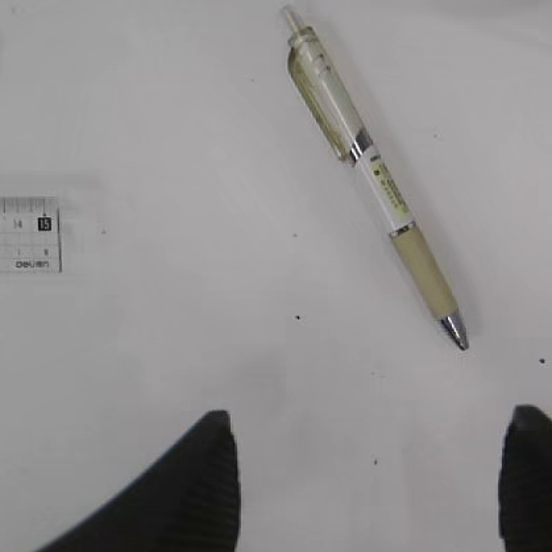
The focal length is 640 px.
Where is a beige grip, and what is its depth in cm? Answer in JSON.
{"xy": [413, 247], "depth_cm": 25.1}
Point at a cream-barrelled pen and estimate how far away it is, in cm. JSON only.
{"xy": [315, 78], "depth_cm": 24.4}
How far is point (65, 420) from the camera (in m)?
0.267
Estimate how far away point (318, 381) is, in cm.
26.6
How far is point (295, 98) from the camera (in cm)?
25.5
